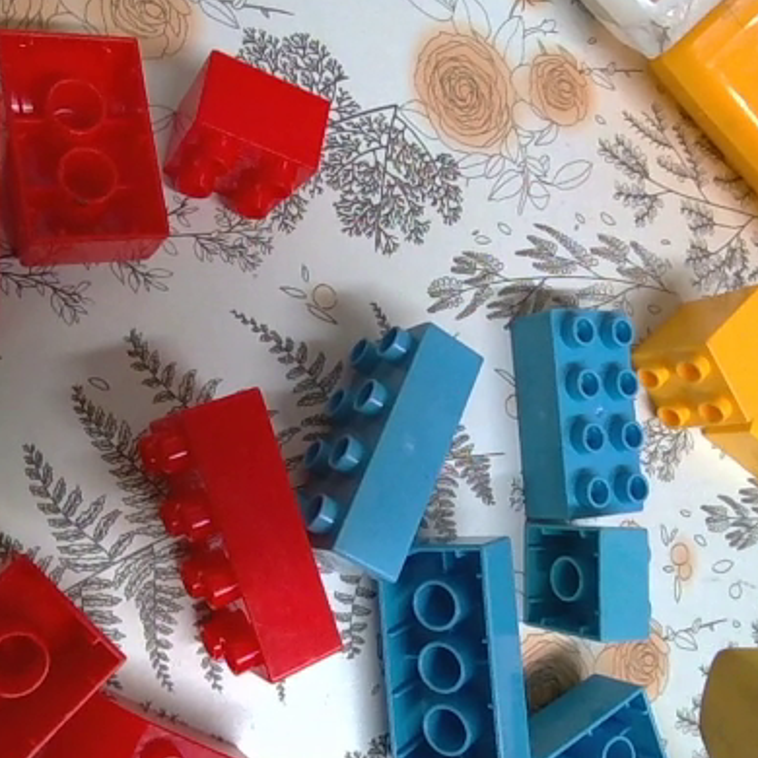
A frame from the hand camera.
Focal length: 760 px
1. Dragging the chunky orange plastic block located at [700, 372] to the right in the image: toward the centre or away from the centre?
Away from the centre
2. Which of the chunky orange plastic block located at [700, 372] or the small blue plastic brick located at [453, 673] leaves more empty space between itself and the bottom of the image?
The chunky orange plastic block
3. If this photo were flipped top-to-bottom, would the chunky orange plastic block located at [700, 372] be to the left or right of the small blue plastic brick located at [453, 673]?
Right
